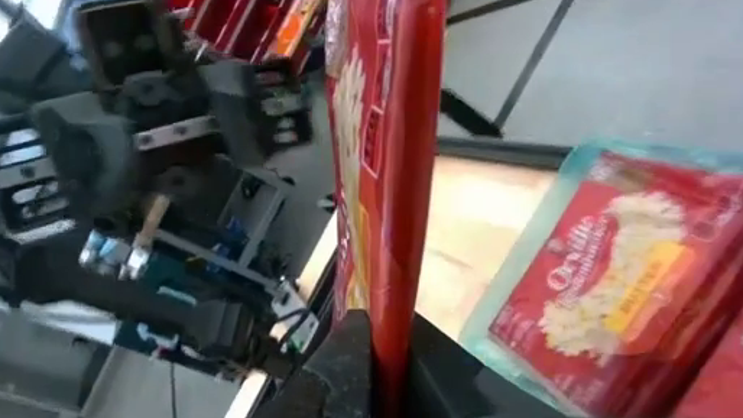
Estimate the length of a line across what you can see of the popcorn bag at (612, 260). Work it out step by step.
Actual size ≈ 11.4 cm
Endpoints: (554, 225), (720, 327)
Apparent size = √((720 - 554)² + (327 - 225)²) = 195 px
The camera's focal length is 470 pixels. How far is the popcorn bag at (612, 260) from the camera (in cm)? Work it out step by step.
Distance from the camera = focal length · actual size / apparent size = 470 · 11.4 / 195 = 27.5 cm
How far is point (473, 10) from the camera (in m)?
2.477
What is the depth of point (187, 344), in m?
0.620
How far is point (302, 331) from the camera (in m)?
0.681
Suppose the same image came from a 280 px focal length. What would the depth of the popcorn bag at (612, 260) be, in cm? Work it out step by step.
Distance from the camera = focal length · actual size / apparent size = 280 · 11.4 / 195 = 16.4 cm
